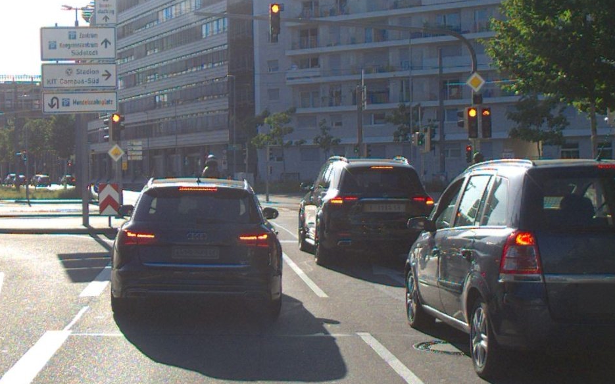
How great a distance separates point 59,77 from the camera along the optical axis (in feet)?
89.8

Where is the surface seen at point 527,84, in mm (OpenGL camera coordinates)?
(4411, 2065, -21801)

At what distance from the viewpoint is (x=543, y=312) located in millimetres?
7586

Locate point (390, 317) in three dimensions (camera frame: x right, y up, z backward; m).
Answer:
(0.88, -1.27, -11.40)

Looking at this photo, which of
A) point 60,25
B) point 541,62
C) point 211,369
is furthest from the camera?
point 60,25

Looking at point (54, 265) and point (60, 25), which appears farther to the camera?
point (60, 25)

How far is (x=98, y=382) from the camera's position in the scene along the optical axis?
7.66 metres

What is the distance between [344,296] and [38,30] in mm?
16461

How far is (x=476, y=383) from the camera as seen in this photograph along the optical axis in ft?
25.7

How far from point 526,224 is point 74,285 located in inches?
317

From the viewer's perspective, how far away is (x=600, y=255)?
7567mm

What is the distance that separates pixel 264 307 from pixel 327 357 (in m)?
2.52

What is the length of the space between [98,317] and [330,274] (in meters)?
5.84

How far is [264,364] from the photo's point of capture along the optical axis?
843 cm

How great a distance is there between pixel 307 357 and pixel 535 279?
2184 millimetres

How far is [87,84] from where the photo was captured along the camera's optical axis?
2747 centimetres

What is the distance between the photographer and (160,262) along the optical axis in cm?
1047

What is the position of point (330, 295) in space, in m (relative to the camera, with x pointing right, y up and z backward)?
(0.29, -1.25, -13.52)

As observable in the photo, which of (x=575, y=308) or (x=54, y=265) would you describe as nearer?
(x=575, y=308)

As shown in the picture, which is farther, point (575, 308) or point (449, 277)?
point (449, 277)

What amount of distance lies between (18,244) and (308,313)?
12.2 meters

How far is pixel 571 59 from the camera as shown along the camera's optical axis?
65.5 feet

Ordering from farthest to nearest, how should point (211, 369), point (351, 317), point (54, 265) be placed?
point (54, 265) > point (351, 317) > point (211, 369)
